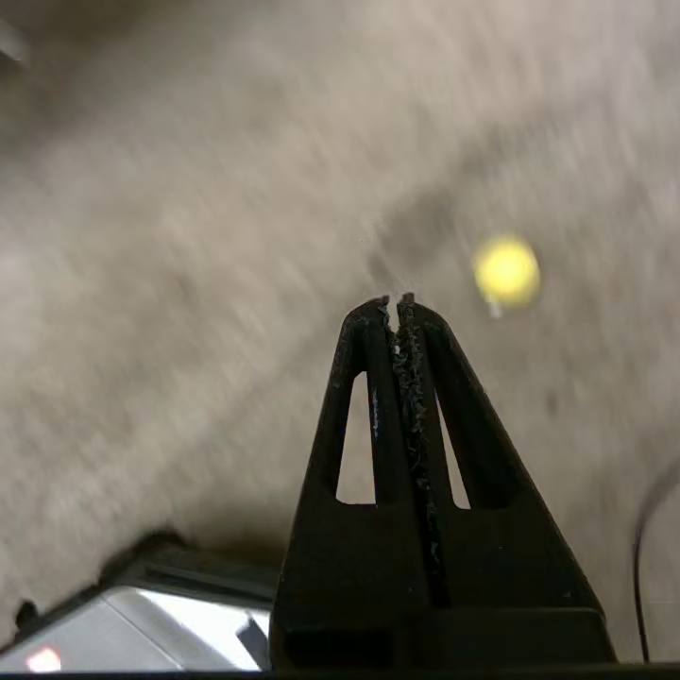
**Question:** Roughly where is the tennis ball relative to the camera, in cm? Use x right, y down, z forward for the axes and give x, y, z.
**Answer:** [16.7, -6.4, 60.8]

